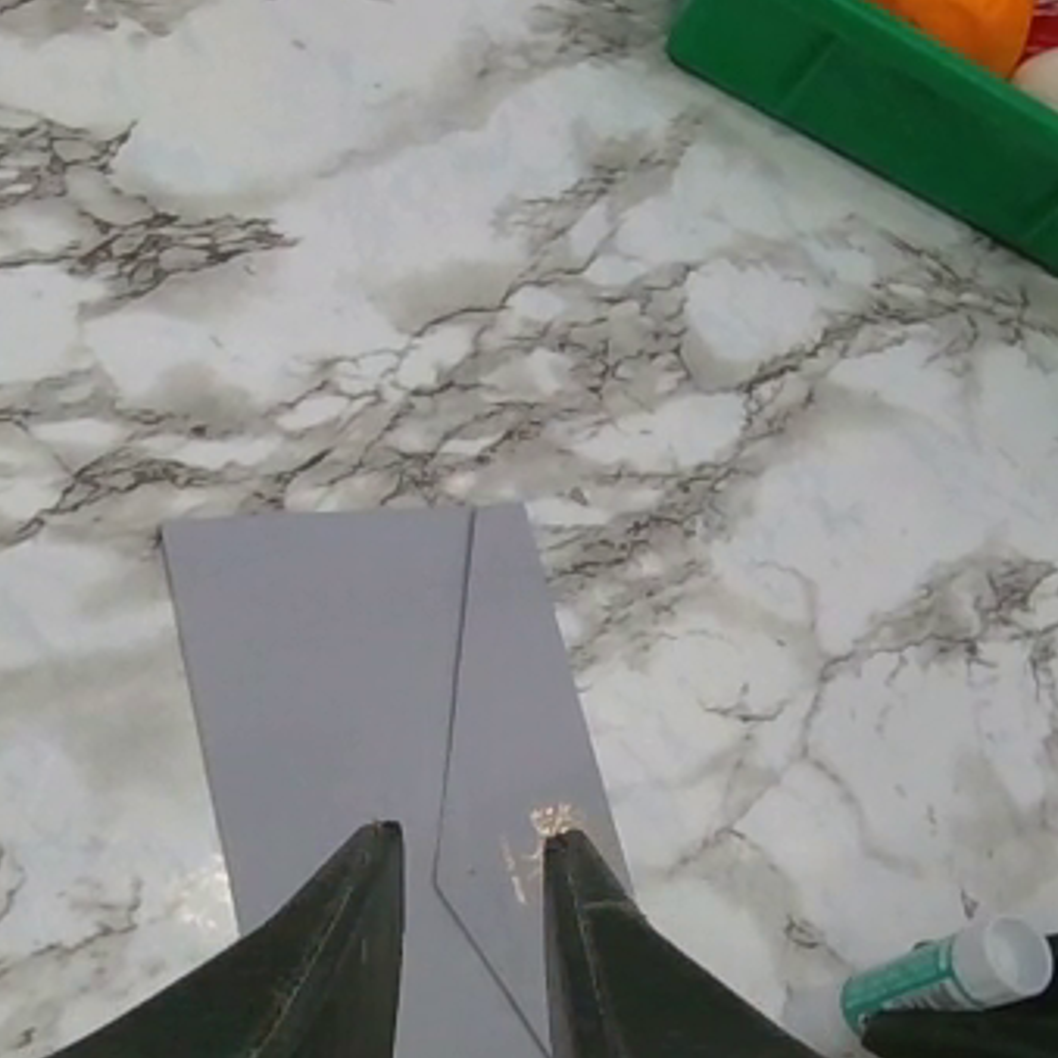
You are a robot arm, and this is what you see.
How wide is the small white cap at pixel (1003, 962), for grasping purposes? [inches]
1
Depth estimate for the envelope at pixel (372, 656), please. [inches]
13
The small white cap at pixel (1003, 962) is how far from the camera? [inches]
11
